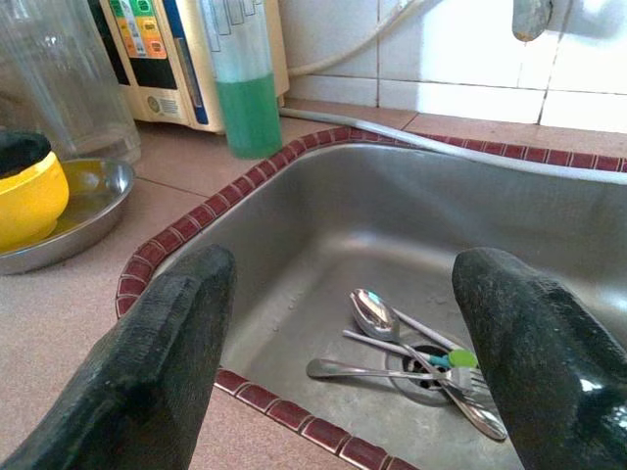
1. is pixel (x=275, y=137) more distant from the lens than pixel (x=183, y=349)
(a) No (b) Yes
(b)
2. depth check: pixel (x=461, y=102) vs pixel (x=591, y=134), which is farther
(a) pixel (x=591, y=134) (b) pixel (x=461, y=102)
(b)
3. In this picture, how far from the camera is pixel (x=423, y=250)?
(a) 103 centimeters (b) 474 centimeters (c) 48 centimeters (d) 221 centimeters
(c)
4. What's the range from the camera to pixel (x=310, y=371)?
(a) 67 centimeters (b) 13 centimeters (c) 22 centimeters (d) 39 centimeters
(d)
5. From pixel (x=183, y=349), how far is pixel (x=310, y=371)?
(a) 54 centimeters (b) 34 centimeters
(b)
